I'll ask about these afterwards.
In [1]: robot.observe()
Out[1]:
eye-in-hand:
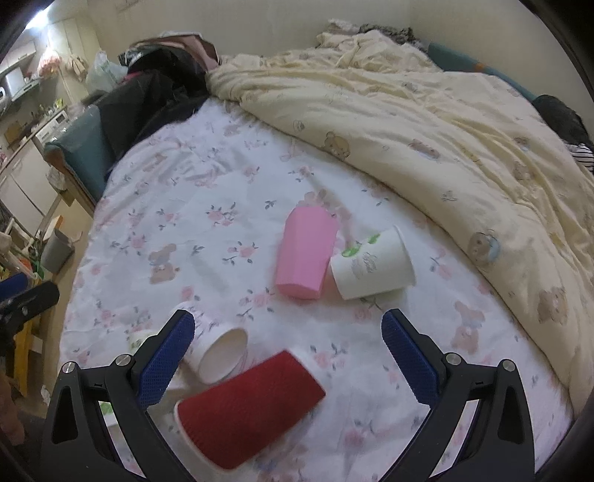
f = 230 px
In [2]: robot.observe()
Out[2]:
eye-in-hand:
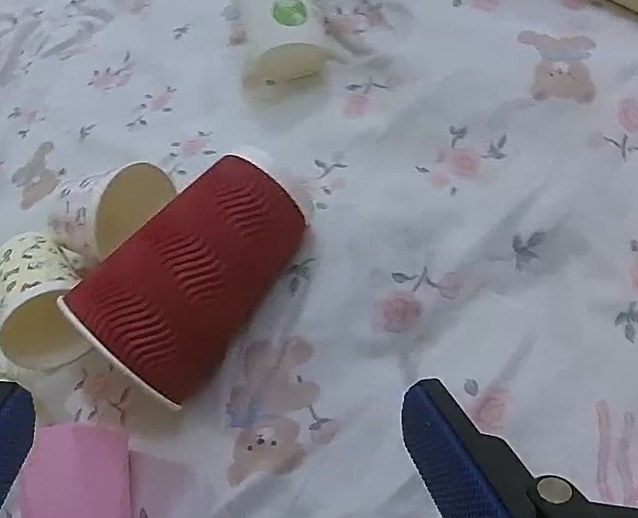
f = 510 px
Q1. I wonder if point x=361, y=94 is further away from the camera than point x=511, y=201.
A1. yes

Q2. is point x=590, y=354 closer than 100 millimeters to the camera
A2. no

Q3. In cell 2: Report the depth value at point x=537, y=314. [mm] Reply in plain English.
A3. 230 millimeters.

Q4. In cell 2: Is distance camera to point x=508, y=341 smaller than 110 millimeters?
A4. no

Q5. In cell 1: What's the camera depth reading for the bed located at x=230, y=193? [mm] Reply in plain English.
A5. That's 377 millimeters.

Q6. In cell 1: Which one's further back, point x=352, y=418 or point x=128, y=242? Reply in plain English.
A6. I'd go with point x=128, y=242.

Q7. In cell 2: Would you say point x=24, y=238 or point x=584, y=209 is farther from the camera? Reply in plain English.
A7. It's point x=24, y=238.

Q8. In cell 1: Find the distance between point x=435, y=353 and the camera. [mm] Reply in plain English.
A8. It's about 68 millimeters away.

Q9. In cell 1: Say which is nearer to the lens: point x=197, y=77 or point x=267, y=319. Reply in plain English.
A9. Point x=267, y=319, I think.

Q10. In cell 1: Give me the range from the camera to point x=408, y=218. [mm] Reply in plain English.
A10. Looks like 296 millimeters.

